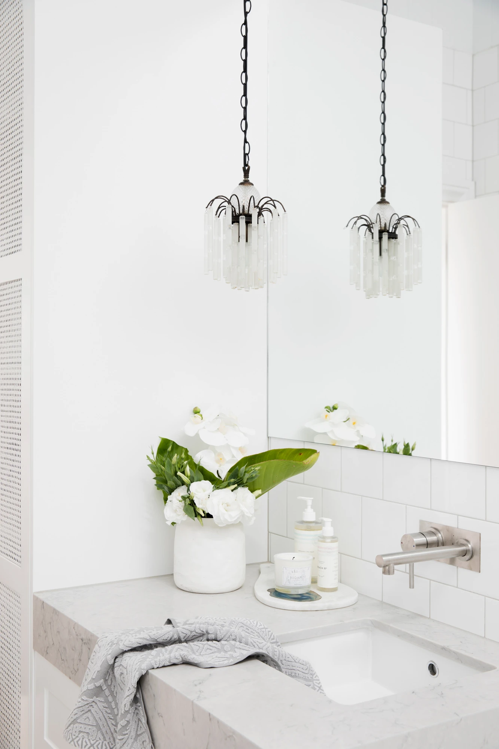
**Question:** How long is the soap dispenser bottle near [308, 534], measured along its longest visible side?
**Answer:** 0.2 m

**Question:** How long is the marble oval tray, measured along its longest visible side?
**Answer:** 0.2 m

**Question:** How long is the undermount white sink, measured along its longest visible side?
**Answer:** 0.4 m

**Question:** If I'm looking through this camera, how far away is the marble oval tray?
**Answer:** 2.3 m

